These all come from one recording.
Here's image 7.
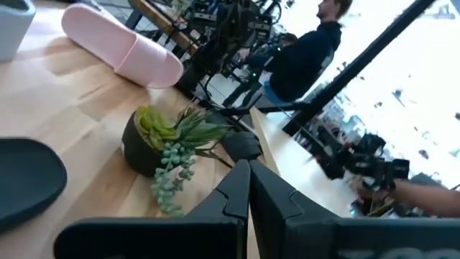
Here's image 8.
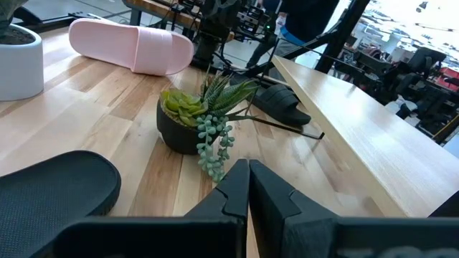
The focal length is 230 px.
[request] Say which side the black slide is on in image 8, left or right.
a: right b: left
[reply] b
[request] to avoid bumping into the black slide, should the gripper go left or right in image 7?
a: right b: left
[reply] a
